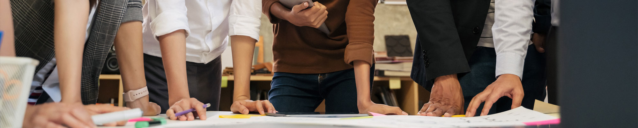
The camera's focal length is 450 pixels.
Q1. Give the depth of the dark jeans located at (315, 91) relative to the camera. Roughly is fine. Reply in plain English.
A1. The depth at the dark jeans located at (315, 91) is 1.7m.

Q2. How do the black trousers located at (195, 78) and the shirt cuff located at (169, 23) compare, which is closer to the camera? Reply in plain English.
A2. Of the two, the black trousers located at (195, 78) and the shirt cuff located at (169, 23), the one nearest the camera is the shirt cuff.

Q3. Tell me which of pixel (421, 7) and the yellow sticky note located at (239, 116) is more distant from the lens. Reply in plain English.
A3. Measured from the camera, the farther of pixel (421, 7) and the yellow sticky note located at (239, 116) is pixel (421, 7).

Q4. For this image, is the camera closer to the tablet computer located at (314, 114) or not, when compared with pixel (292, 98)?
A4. Yes.

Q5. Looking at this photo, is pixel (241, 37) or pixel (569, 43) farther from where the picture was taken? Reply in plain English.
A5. In terms of distance to the camera, between pixel (241, 37) and pixel (569, 43) the larger belongs to pixel (241, 37).

